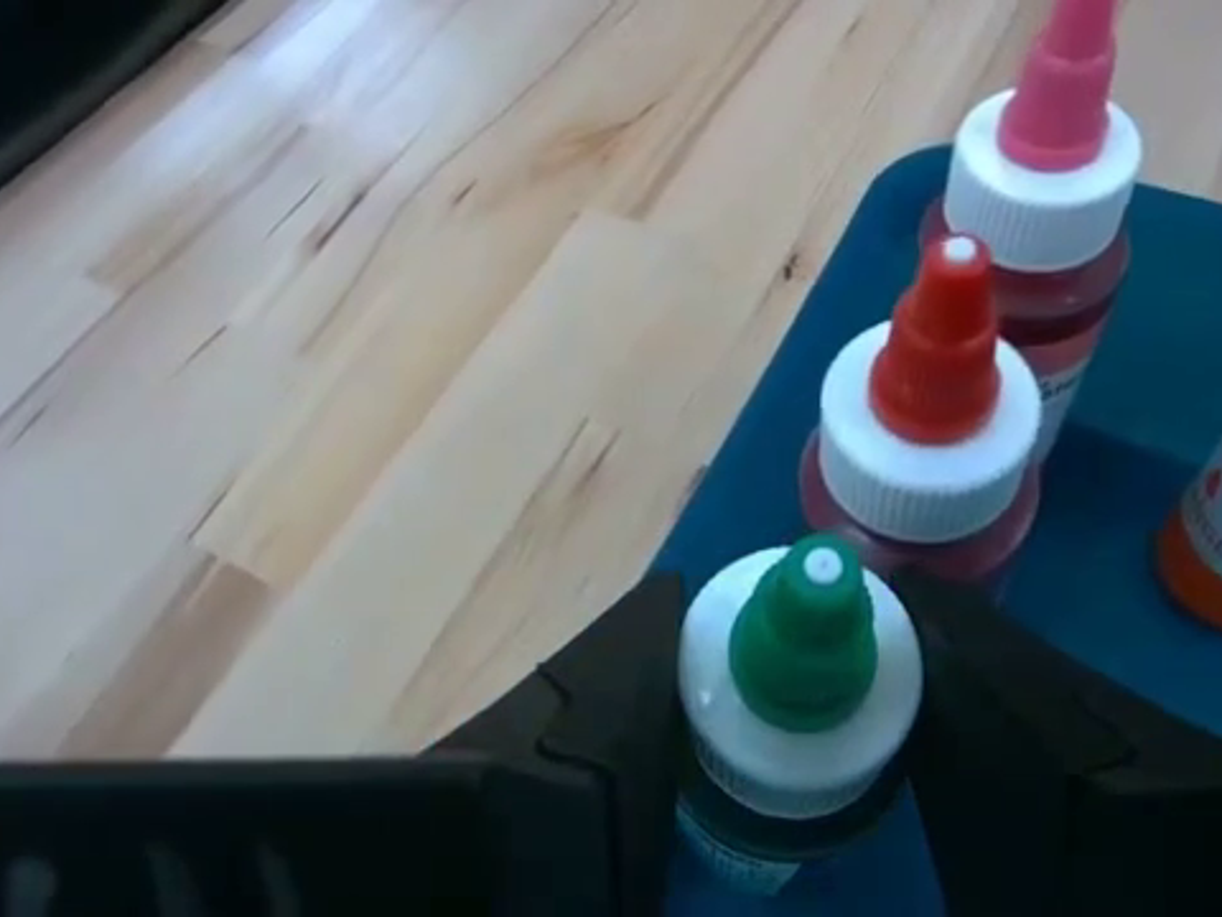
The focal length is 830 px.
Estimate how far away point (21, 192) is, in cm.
31.3
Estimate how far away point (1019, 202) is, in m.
0.116
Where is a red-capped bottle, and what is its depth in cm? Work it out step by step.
Position in the image: (930, 421)
Opposite edges: (820, 391), (1037, 417)
Span in the image = √((1037 - 820)² + (417 - 391)²) = 219 px
True span ≈ 2.6 cm
Distance = focal length · true span / span in the image = 830 · 2.6 / 219 = 9.9 cm
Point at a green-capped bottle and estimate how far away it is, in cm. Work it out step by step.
Position in the image: (798, 668)
Opposite edges: (685, 712), (914, 716)
Span in the image = √((914 - 685)² + (716 - 712)²) = 229 px
True span ≈ 2.4 cm
Distance = focal length · true span / span in the image = 830 · 2.4 / 229 = 8.7 cm
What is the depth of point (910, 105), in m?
0.274
